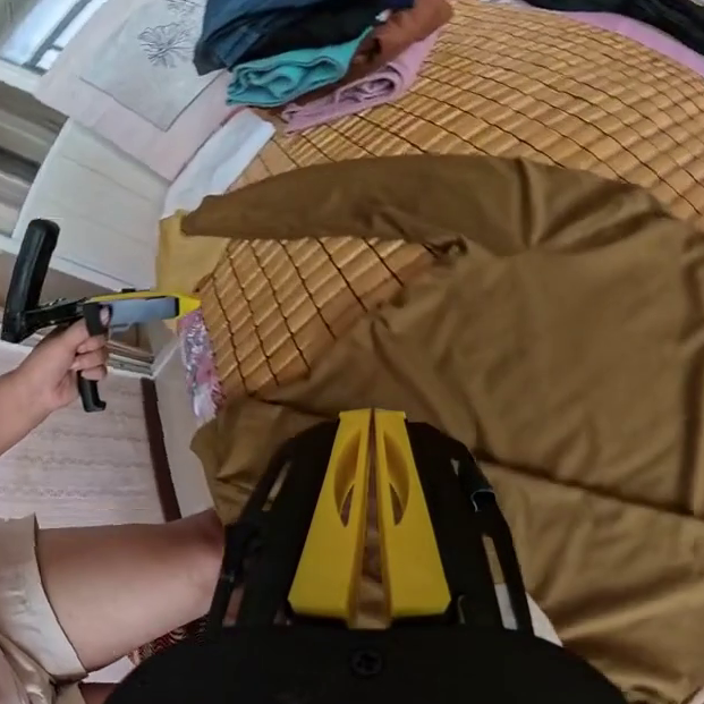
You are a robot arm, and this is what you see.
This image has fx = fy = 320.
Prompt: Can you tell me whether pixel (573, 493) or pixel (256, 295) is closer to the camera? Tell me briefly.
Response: Going with pixel (573, 493).

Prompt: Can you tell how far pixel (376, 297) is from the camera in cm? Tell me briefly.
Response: Close to 28.2 centimetres.

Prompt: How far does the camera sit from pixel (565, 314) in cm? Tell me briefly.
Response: Roughly 19.9 centimetres from the viewpoint.

